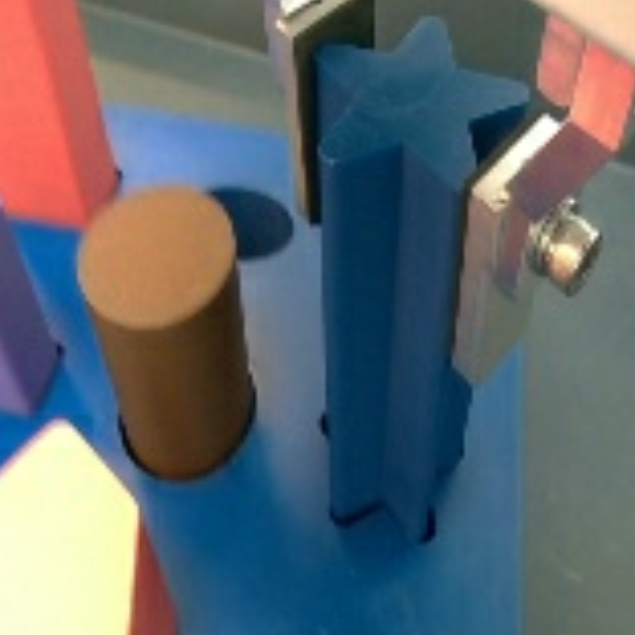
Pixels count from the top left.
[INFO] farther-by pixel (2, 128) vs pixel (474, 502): 0.042 meters
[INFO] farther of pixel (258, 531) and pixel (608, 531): pixel (608, 531)
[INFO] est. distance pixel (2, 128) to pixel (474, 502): 0.184 meters
